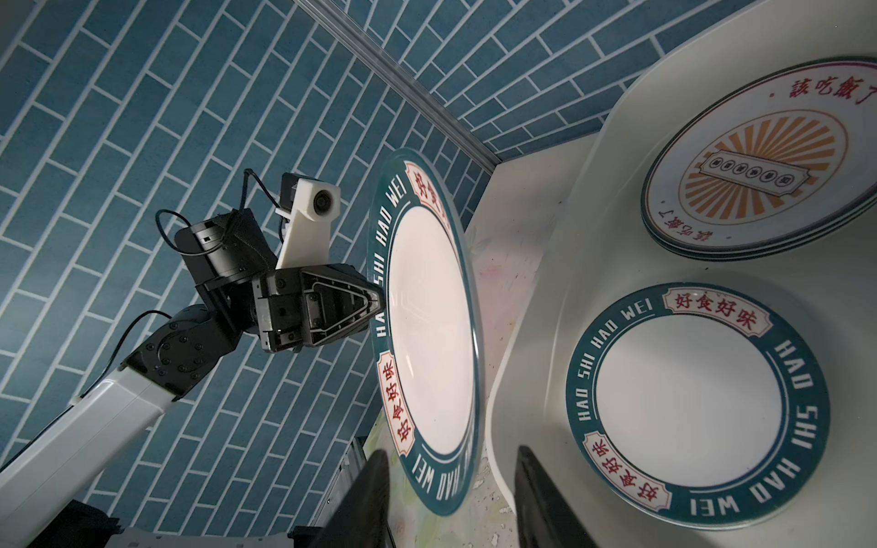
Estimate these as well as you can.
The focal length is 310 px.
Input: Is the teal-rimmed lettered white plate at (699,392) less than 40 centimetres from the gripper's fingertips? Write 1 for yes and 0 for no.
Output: 1
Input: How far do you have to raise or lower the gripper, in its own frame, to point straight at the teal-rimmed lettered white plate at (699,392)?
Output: down: 9.7 centimetres
